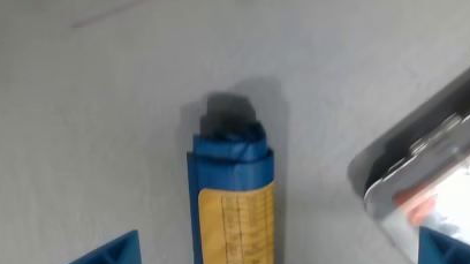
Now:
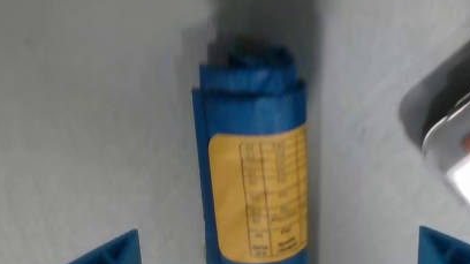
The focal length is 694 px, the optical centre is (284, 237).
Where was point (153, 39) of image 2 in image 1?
[158, 113]
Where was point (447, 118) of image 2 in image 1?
[382, 179]
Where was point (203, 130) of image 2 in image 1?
[194, 184]
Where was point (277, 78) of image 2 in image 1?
[250, 150]
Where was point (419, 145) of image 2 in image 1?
[362, 199]
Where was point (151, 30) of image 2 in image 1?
[157, 107]
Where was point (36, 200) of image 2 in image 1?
[61, 231]
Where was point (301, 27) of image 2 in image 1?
[271, 107]
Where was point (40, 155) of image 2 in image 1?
[67, 197]
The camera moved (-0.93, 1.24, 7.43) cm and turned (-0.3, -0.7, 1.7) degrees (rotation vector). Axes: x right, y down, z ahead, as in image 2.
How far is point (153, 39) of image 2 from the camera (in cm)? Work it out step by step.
Match in image 1: (158, 113)
Lens distortion: small
With the camera's turn undone = (158, 113) rotated by (0.3, 0.7, -1.7) degrees = (163, 113)
Disparity in y = 113 - 39 = 74 px
Pixels from centre = 113 - 237 = -124 px
Depth = (focal length * move down - pixels from centre * move ahead) / disparity = (694 * 1.24 - (-124) * 7.43) / 74 = (860.56 - (-921.32)) / 74 = 1781.88 / 74 = 24.1 cm
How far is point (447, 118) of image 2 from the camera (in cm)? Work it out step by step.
Match in image 1: (382, 179)
Lens distortion: small
With the camera's turn undone = (382, 179) rotated by (0.3, 0.7, -1.7) degrees = (389, 172)
Disparity in x = 389 - 447 = -58 px
Pixels from centre = 389 - 284 = 105 px
Depth = (focal length * move right - pixels from centre * move ahead) / disparity = (694 * (-0.93) - 105 * 7.43) / (-58) = (-645.42 - 780.15) / (-58) = -1425.57 / (-58) = 24.6 cm
